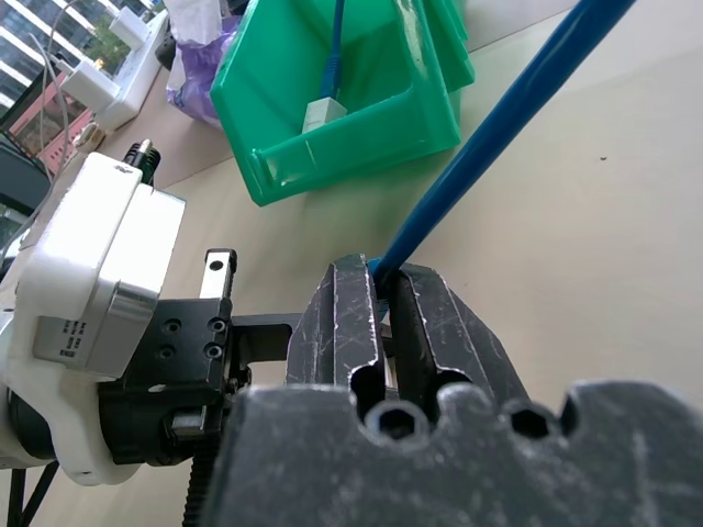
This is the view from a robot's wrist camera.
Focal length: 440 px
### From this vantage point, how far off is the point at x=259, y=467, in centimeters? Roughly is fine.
4 centimeters from the camera.

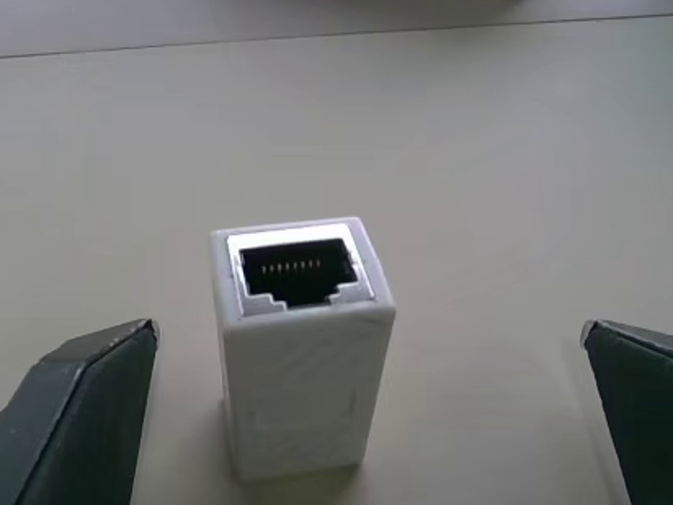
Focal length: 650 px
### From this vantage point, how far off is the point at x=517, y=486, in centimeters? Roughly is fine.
10 centimeters from the camera.

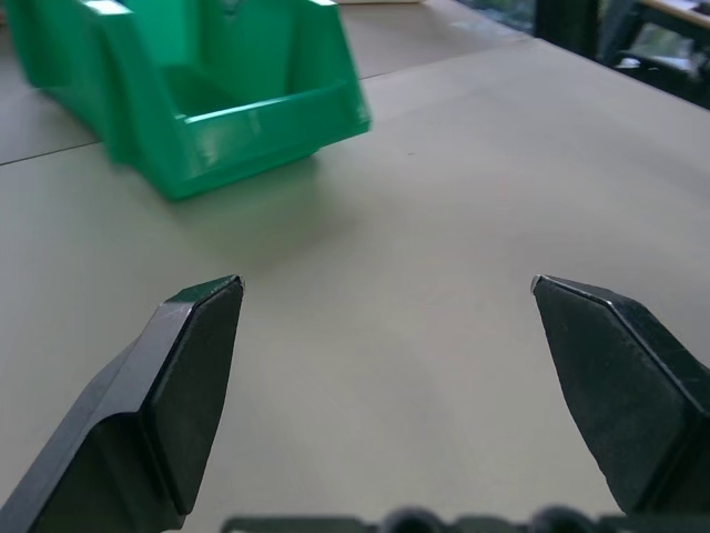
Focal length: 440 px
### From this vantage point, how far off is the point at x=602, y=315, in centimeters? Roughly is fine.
8 centimeters from the camera.

